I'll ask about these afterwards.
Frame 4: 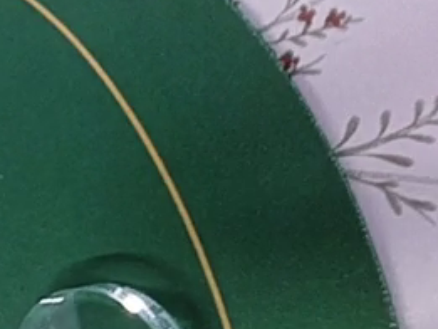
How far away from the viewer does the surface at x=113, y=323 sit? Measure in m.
0.134 m.

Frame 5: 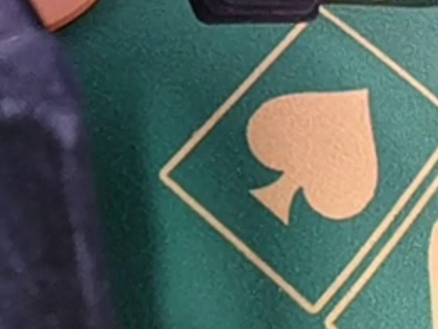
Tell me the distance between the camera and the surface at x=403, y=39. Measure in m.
0.129 m.

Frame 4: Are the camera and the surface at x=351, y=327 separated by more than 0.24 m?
No.

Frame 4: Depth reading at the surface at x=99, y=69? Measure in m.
0.143 m.

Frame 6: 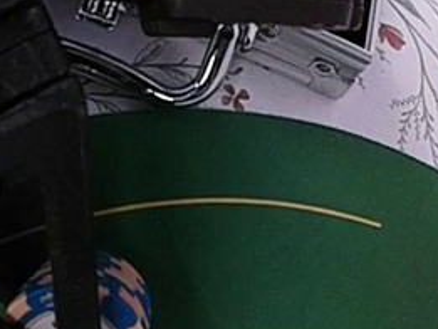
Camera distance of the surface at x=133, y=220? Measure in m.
0.190 m.

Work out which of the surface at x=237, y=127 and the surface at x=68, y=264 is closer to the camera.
The surface at x=68, y=264.

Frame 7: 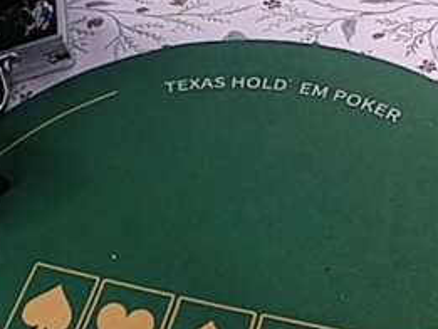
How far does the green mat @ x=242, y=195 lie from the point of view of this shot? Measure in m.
0.338 m.

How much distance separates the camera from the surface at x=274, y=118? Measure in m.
0.375 m.

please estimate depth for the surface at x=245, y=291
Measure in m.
0.298 m.

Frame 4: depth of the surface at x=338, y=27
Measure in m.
0.115 m.

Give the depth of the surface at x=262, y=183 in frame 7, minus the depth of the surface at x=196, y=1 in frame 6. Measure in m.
0.220 m.

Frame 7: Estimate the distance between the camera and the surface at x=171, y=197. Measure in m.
0.342 m.

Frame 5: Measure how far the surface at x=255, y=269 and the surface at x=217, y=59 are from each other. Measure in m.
0.046 m.

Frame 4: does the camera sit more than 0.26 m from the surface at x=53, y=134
No.

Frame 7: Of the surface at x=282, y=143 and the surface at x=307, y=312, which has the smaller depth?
The surface at x=307, y=312.

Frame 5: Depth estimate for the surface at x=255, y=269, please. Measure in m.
0.113 m.

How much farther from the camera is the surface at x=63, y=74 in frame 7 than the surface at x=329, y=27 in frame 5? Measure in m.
0.306 m.

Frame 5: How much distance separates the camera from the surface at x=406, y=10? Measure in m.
0.131 m.

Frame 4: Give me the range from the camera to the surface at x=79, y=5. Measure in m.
0.147 m.

